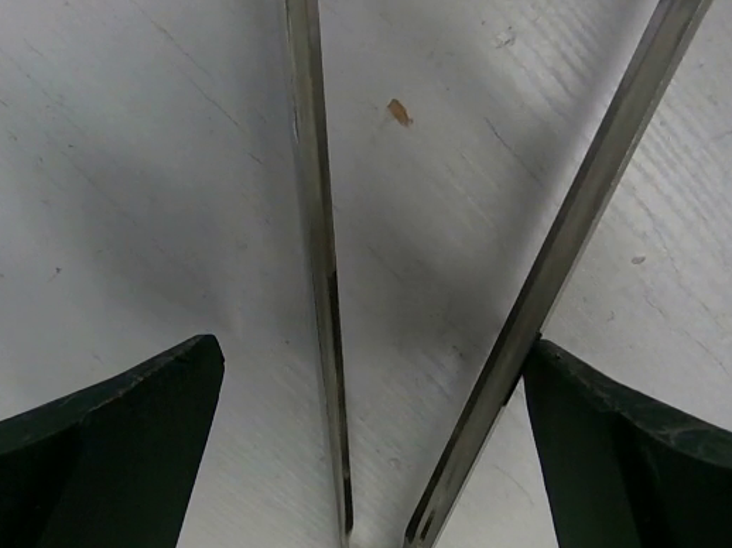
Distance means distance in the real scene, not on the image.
A straight line from point (567, 284) to point (588, 68) would be 2.1 inches long.
A straight line from point (604, 115) to point (616, 495) would be 3.4 inches long.
A straight line from point (191, 271) to point (547, 141) would be 4.0 inches long.
Of the two, point (191, 271) and point (588, 68), the farther is point (191, 271).
The distance from the camera to point (547, 141) is 5.2 inches.
